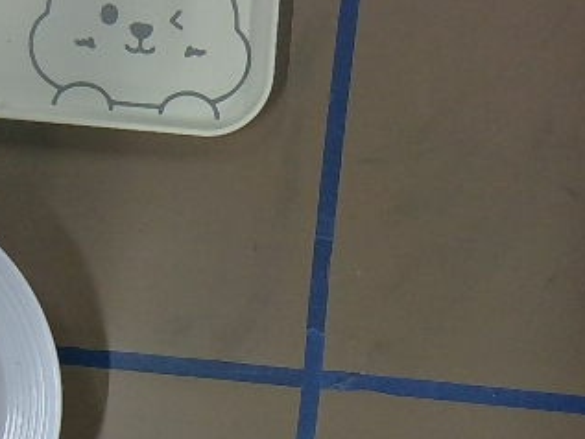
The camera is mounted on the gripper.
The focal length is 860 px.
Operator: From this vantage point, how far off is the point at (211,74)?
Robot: 18.2 inches
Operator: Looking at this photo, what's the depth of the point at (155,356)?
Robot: 18.0 inches
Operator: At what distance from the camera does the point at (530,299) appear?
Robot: 18.4 inches
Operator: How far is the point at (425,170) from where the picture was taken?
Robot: 18.4 inches
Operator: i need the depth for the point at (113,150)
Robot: 18.1 inches
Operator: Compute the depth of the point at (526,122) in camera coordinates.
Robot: 18.5 inches
